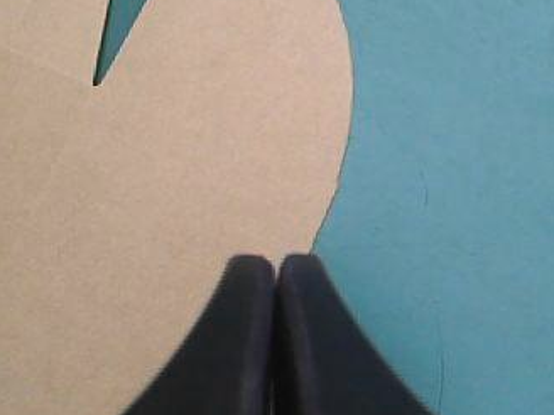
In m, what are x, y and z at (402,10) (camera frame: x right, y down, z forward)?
(0.049, -0.075, 0.315)

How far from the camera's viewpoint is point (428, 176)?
307 mm

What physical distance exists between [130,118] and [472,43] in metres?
0.13

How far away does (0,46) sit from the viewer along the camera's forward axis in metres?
0.32

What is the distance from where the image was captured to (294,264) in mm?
118

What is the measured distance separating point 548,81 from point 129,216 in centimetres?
16.3

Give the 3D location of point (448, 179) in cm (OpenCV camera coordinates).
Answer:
(6.2, -1.0, 30.7)

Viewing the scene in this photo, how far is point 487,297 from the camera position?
0.989 feet

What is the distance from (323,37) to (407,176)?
0.06 meters

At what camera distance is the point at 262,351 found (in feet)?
0.31

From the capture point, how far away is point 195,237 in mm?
307

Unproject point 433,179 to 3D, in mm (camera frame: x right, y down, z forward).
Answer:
(57, -10, 307)

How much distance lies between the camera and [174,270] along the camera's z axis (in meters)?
0.30

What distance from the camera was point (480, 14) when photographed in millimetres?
313

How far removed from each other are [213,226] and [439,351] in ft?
0.30

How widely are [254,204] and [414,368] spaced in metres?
0.08

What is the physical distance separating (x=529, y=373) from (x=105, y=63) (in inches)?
7.45

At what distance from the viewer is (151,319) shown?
304 millimetres
